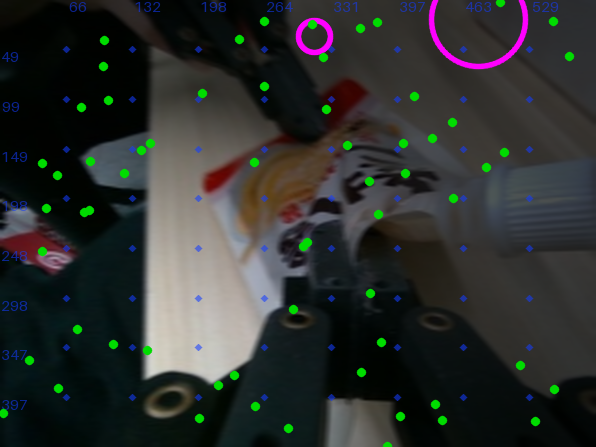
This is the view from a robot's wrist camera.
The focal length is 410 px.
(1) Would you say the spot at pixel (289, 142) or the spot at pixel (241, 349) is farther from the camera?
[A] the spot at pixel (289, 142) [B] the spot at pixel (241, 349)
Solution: A
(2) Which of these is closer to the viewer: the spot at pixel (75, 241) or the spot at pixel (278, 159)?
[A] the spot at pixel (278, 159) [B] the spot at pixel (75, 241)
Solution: A
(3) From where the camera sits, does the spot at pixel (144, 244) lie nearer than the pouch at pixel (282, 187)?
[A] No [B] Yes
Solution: A
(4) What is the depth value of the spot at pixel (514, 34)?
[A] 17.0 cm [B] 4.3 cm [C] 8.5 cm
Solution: A
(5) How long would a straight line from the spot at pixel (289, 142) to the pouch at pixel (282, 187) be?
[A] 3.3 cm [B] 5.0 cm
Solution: A
